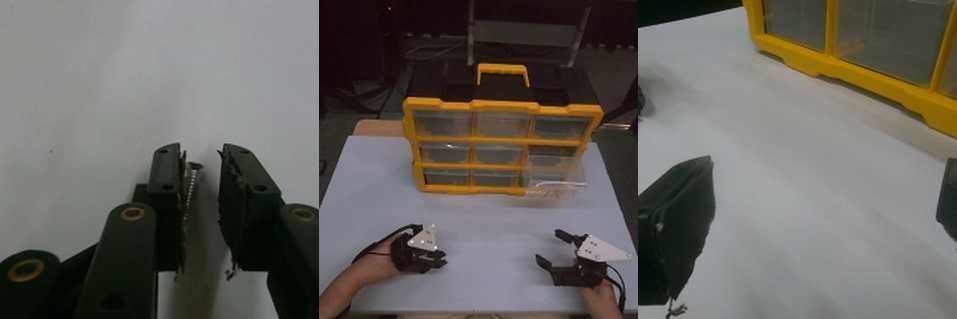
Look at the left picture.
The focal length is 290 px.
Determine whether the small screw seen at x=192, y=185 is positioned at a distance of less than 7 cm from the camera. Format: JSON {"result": false}
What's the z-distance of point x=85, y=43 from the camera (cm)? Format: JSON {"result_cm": 14.0}
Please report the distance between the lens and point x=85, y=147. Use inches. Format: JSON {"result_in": 4.8}
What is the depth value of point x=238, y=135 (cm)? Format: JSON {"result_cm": 12.2}
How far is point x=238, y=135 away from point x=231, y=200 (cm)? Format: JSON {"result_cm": 4.8}
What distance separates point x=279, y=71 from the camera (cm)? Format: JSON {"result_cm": 13.4}
